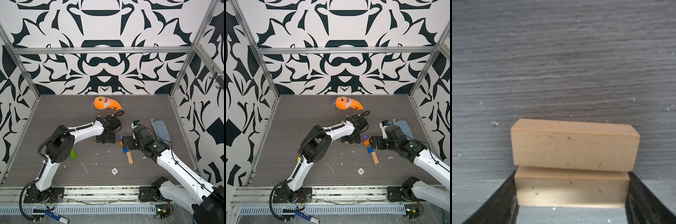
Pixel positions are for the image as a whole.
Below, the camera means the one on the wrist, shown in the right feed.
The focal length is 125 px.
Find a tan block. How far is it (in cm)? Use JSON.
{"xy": [571, 190], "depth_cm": 7.7}
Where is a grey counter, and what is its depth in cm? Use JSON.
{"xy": [561, 67], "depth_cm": 7.5}
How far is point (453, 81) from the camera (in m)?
0.08
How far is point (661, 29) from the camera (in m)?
0.07
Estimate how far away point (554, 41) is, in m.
0.07
